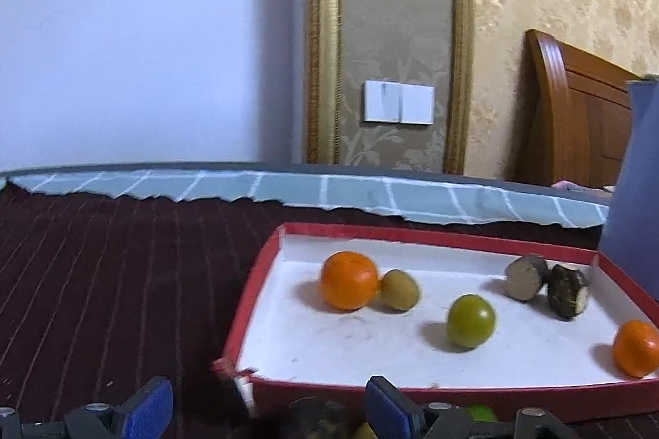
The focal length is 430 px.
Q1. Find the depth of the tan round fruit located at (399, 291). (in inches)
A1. 11.4 in

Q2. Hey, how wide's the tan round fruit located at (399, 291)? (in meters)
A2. 0.030 m

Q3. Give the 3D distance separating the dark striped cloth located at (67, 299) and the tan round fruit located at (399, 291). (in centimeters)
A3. 25.0 cm

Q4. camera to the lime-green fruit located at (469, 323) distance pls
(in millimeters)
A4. 247 mm

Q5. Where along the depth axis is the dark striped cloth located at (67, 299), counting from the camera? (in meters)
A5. 0.313 m

